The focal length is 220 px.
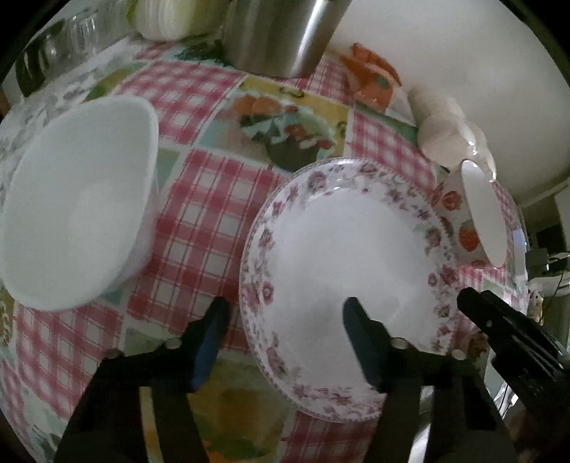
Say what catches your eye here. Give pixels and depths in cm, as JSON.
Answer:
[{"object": "floral plate", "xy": [342, 263], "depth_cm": 15.1}]

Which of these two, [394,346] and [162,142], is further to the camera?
[162,142]

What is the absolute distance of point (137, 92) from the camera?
13.9 cm

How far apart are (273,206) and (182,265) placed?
6.5 centimetres

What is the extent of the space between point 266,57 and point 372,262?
8.90 inches

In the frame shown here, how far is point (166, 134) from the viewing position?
13.8 cm

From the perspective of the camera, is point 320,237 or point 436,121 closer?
point 320,237

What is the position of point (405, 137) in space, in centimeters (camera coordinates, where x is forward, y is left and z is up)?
(21.8, -15.2, 13.3)

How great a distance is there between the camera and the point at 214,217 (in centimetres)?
13.5

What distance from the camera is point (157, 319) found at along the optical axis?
110 mm

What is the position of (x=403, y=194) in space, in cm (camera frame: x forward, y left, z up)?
(15.9, -9.9, 4.1)

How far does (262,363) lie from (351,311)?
51mm

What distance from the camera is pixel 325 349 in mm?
132

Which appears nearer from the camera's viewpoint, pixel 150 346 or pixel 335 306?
pixel 150 346

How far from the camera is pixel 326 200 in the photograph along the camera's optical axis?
0.148m

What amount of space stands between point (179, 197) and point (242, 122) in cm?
8.2

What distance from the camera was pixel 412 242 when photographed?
166 mm

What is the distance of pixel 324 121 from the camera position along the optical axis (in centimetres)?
18.3
